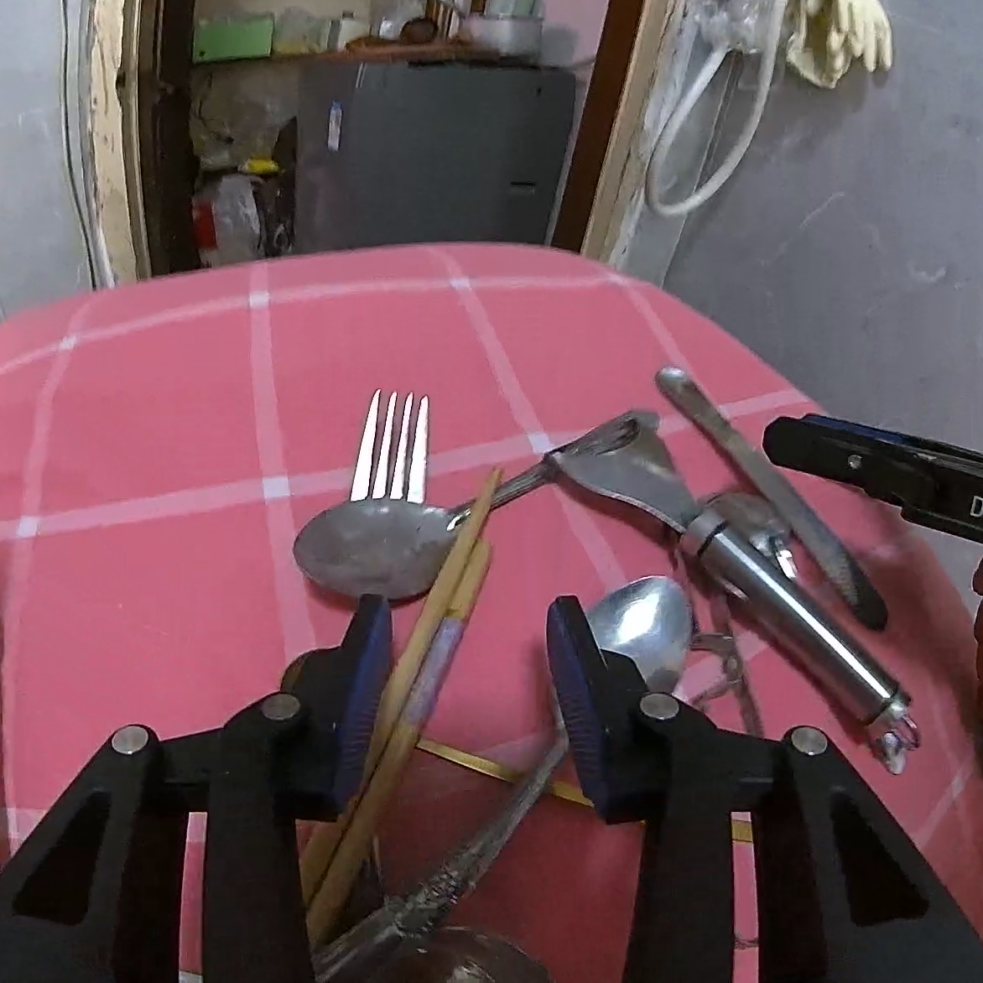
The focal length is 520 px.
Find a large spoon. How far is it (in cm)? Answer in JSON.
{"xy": [372, 545], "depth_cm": 14.8}
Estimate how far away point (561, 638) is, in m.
0.107
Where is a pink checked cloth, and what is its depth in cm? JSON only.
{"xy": [121, 473], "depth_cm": 15.9}
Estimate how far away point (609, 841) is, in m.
0.106
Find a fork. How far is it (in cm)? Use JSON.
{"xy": [372, 481], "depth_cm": 17.5}
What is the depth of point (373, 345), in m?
0.216
